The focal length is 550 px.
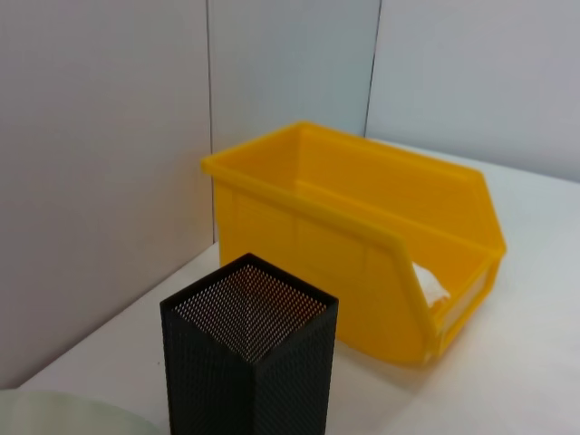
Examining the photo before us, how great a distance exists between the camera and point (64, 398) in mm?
311

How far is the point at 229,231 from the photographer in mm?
473

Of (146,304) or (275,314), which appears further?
(146,304)

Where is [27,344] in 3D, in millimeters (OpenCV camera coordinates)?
(-182, 89, 397)

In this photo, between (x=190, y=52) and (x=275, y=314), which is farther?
(x=190, y=52)

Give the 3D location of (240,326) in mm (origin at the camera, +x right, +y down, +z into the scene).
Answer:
(-29, 71, 367)

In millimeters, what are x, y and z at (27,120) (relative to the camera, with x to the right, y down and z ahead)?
(-158, -62, 344)

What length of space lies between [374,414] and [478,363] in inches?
4.12

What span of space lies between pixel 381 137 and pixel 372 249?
1.761 feet

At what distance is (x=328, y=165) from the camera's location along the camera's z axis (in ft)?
1.77

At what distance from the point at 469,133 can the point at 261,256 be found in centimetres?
49.0

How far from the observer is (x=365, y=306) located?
1.339ft

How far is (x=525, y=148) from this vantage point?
2.604ft

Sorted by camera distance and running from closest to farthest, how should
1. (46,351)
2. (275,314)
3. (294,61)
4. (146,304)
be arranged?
(275,314) < (46,351) < (146,304) < (294,61)

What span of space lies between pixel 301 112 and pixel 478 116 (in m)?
0.30

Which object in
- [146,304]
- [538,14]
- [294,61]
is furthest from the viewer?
[538,14]

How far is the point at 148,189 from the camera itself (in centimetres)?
45.8

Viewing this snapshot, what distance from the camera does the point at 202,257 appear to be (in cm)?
54.9

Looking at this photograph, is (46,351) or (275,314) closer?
(275,314)

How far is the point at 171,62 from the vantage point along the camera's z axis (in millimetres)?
440

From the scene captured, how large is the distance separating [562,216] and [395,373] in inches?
14.26

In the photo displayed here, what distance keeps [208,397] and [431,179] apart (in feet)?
0.90

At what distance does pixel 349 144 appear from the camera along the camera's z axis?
0.52 metres
